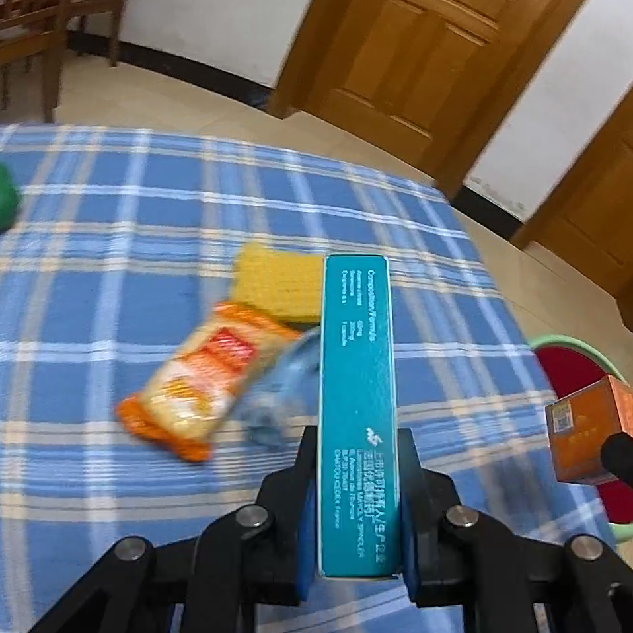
> In a selfie-style mirrored version of this photo, is the orange box at pixel (604, 409) on the right side? Return JSON.
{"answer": "no"}
> Suppose the picture is shown in a mirror. Does the orange snack wrapper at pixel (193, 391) then appear on the left? Return JSON.
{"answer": "no"}
> Would the orange snack wrapper have to move leftward in the picture to reach its centre? Return JSON.
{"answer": "no"}
